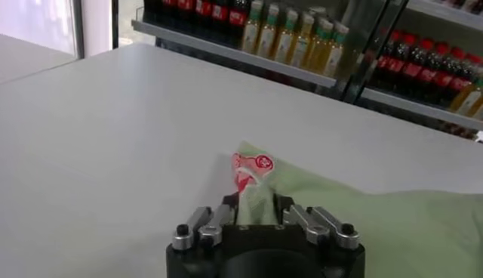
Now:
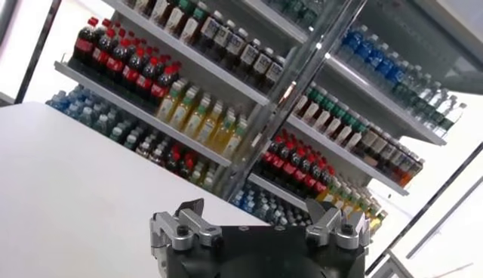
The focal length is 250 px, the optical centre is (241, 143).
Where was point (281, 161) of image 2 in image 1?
[401, 62]
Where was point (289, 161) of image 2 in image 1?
[411, 60]
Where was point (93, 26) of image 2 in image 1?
out of view
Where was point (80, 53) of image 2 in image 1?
[150, 2]
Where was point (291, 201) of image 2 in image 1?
[416, 110]
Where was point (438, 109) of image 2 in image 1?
out of view
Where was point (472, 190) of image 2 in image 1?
out of view
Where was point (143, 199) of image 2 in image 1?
[289, 115]
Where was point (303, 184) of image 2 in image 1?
[434, 86]
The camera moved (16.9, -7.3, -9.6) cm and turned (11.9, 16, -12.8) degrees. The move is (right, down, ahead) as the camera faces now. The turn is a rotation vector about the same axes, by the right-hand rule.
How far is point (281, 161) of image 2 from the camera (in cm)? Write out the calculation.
In image 1: (401, 62)
Lens distortion: small
With the camera's turn undone = (401, 62) rotated by (-11.9, -16, 12.8) degrees = (319, 147)
Disparity in x = 319 - 281 = 38 px
Pixels from centre = 319 - 241 = 78 px
Depth = (focal length · move right - pixels from centre · move ahead) / disparity = (250 · 16.9 - 78 · (-9.6)) / 38 = (4225 - (-748.8)) / 38 = 4973.8 / 38 = 130.9 cm
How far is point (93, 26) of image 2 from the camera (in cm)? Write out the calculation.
In image 1: out of view, so can't triangulate
Depth by eye ≈ 107.2 cm
